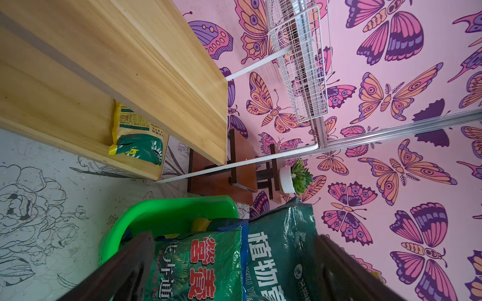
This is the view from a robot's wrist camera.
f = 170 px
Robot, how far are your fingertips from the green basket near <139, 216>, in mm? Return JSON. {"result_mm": 243}
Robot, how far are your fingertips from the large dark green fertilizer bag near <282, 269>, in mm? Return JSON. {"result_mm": 200}
